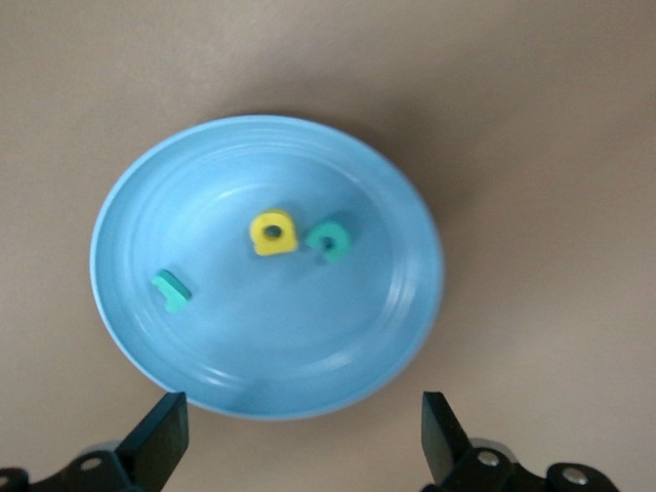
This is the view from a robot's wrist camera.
forward distance from the fingertips along the tool axis to the blue plate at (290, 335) (inches):
4
